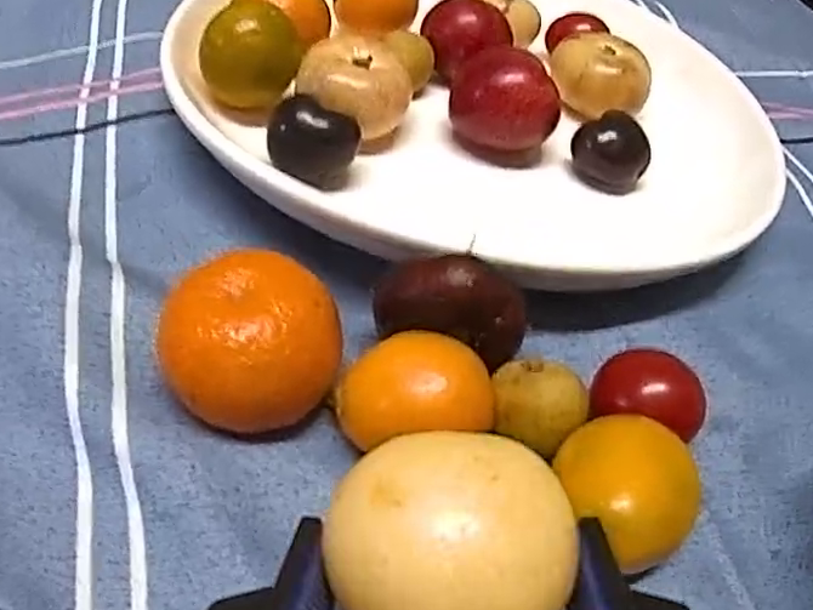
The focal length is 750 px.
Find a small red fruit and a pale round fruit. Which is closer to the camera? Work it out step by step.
Small red fruit: at (652, 382), depth ≈ 19.2 cm
Pale round fruit: at (449, 530), depth ≈ 9.8 cm
Compare the depths: 9.8 < 19.2
Closer to the camera: pale round fruit
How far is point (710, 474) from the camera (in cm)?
20.4
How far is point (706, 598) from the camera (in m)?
0.177
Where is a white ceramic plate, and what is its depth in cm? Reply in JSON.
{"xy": [705, 197], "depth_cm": 28.6}
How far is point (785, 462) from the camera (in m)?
0.212
